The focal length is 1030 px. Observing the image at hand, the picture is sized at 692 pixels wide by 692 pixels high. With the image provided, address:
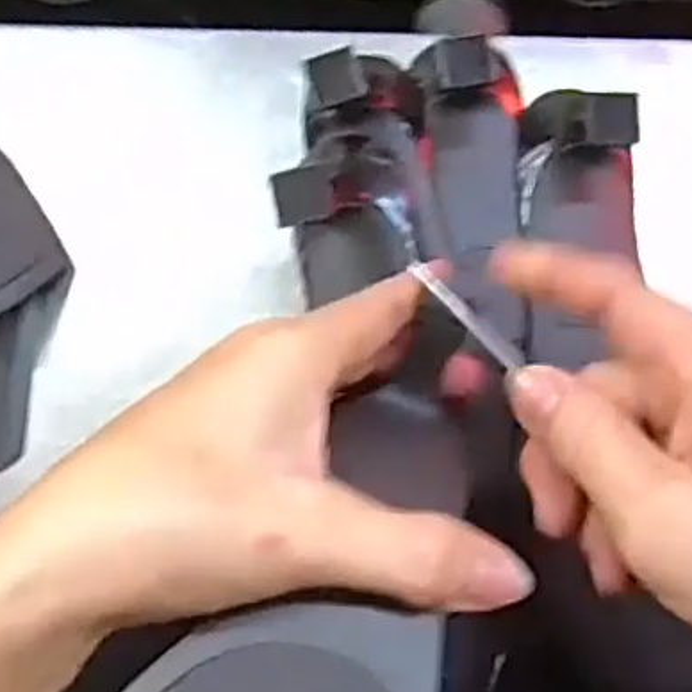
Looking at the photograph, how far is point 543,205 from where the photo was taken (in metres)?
0.392

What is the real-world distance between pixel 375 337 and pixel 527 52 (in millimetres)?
180

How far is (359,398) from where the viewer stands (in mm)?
334

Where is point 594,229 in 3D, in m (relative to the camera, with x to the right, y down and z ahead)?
(0.096, -0.045, 0.387)

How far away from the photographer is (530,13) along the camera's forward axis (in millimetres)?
444

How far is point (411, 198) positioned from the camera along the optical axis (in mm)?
394

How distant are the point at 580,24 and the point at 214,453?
0.281m

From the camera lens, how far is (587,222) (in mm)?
387

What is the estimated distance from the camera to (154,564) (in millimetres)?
253

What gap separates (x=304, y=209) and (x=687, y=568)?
17.4 cm

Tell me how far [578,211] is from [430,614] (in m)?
0.181

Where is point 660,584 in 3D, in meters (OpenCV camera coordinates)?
(0.081, 0.061, 0.266)

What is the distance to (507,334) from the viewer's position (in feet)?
1.269

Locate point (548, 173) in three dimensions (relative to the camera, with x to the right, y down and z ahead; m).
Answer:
(0.079, -0.067, 0.394)

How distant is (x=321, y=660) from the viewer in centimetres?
26.6

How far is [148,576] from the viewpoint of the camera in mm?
253
